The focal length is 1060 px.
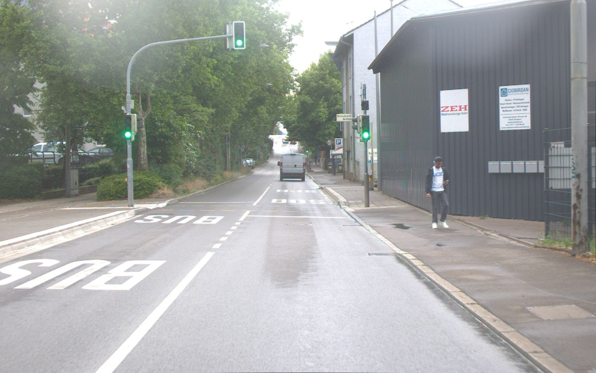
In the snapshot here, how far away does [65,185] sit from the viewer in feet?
191

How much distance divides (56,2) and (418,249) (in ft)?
92.7

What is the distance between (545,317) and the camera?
10367 mm

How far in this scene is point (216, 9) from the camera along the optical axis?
143 feet

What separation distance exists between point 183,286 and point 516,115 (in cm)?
1772

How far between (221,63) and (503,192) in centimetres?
2782

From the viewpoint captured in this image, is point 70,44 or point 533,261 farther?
point 70,44

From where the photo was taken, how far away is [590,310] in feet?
34.9

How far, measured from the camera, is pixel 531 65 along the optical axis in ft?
95.1

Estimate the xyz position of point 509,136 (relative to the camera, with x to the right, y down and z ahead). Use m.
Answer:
(5.93, -1.28, 29.59)

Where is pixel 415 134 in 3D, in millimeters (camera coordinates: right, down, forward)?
(4266, -1707, 38036)

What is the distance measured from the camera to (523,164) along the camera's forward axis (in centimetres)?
2908

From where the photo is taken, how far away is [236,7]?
2019 inches

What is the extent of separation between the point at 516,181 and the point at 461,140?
2.19 metres

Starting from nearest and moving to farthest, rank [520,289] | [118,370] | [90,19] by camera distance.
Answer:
[118,370], [520,289], [90,19]

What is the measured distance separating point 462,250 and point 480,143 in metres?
11.1

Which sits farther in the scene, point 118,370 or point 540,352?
point 540,352

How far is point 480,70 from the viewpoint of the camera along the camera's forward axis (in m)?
30.2

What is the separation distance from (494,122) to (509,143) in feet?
2.45

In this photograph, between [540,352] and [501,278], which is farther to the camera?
[501,278]

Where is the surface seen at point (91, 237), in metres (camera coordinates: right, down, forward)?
(-4.21, 1.13, 21.88)

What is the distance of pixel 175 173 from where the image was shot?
47678 mm

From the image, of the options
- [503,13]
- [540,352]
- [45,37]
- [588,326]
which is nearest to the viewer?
[540,352]
